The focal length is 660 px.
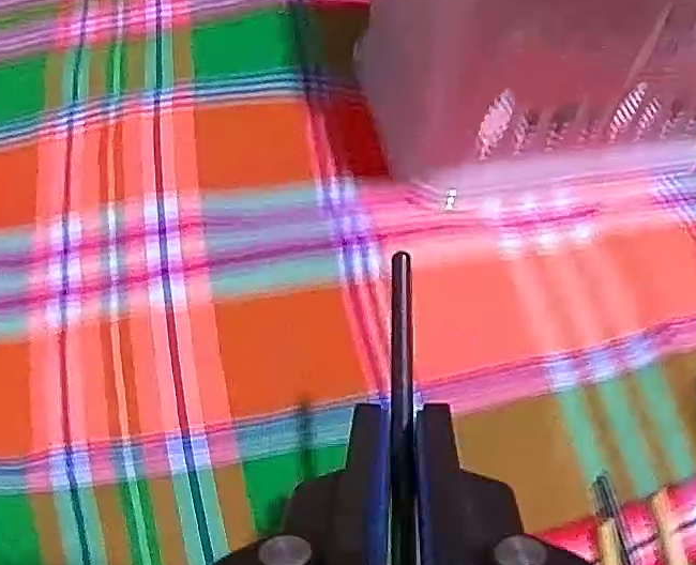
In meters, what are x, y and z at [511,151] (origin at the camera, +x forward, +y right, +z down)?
(0.233, 0.060, -0.048)

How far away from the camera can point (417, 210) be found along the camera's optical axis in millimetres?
238

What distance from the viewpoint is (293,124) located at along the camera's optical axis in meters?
0.252

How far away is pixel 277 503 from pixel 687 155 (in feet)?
0.735

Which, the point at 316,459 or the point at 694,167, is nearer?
the point at 316,459

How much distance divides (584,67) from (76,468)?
205 mm

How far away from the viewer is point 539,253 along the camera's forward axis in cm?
23.2

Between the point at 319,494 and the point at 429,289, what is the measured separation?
0.424ft

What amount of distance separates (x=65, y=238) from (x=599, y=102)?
19.8 centimetres

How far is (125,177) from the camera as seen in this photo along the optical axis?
23.3cm

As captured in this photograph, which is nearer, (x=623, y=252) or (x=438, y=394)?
(x=438, y=394)

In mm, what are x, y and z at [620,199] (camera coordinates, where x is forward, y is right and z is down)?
(248, 109, -33)

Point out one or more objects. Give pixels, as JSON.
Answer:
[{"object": "black chopstick", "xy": [401, 320]}]

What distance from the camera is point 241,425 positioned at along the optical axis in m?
0.193

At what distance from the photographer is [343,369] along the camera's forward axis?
0.671 ft

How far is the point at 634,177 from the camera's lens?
25.5 cm

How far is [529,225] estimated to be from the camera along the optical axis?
0.238 metres

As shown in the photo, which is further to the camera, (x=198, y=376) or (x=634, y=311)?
(x=634, y=311)
